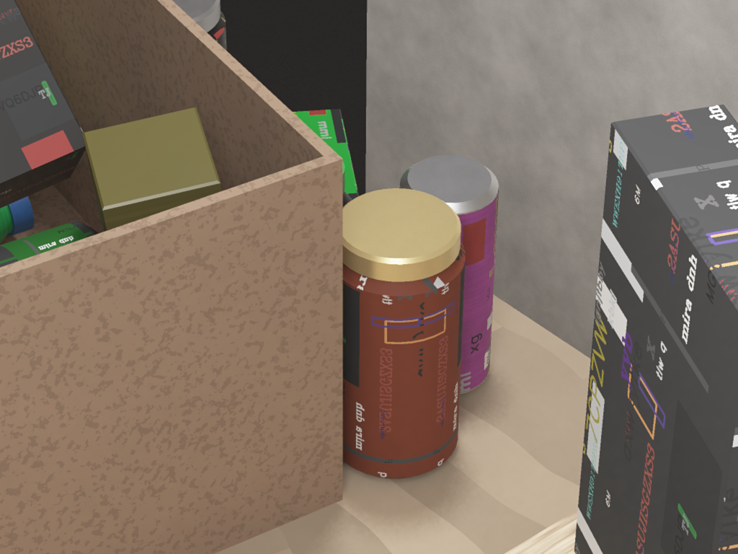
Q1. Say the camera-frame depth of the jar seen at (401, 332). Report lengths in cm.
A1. 115.3

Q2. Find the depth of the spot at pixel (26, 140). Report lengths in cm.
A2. 116.3

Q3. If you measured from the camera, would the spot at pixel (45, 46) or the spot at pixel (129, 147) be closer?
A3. spot at pixel (129, 147)

